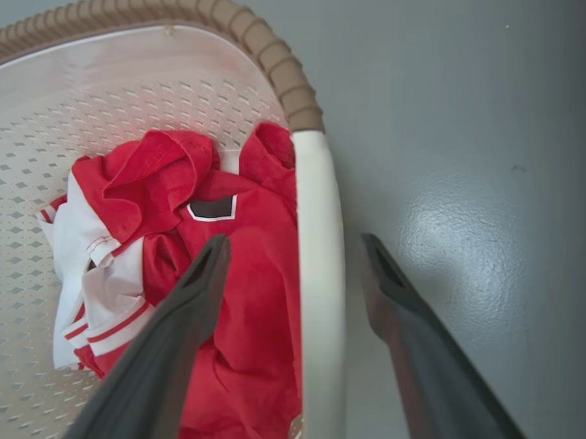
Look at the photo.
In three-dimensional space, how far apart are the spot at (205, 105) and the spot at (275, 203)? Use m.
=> 0.068
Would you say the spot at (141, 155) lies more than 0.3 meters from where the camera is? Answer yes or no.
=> No.
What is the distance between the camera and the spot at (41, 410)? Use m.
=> 0.207
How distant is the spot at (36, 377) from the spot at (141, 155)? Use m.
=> 0.184
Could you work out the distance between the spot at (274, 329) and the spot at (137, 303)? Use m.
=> 0.093
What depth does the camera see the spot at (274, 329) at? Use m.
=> 0.158
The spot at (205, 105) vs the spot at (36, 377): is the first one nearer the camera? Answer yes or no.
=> Yes.
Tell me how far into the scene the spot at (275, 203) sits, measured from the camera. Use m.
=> 0.177
